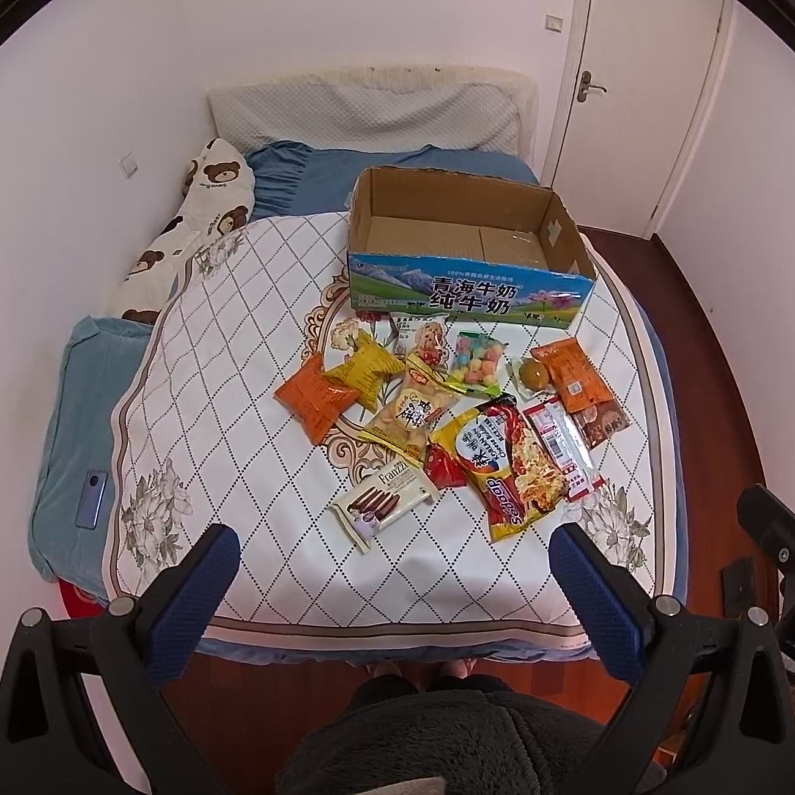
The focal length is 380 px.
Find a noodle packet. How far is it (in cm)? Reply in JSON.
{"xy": [490, 440], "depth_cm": 46.0}
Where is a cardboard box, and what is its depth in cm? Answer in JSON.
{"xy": [467, 246], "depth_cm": 59.9}
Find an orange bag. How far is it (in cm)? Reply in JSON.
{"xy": [310, 395], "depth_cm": 48.6}
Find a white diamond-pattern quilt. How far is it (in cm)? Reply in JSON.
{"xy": [208, 448], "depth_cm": 48.3}
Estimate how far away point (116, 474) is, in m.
0.497
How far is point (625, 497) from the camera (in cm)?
44.1
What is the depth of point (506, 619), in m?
0.435
